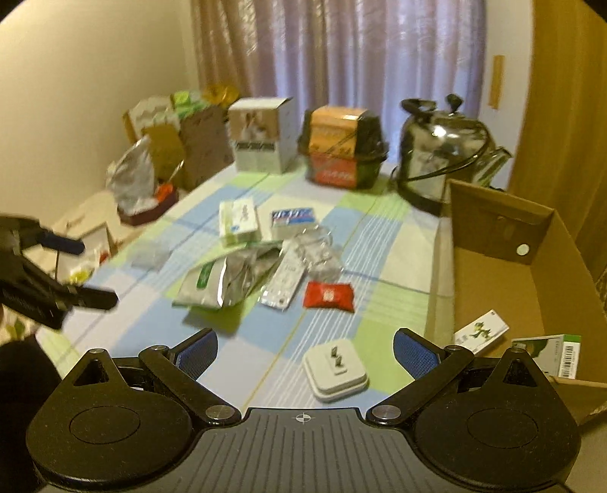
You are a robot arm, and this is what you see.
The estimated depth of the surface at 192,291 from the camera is 36 cm.
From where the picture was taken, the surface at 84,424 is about 4 cm away.
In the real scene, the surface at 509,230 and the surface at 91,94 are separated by 202 cm, point to point.
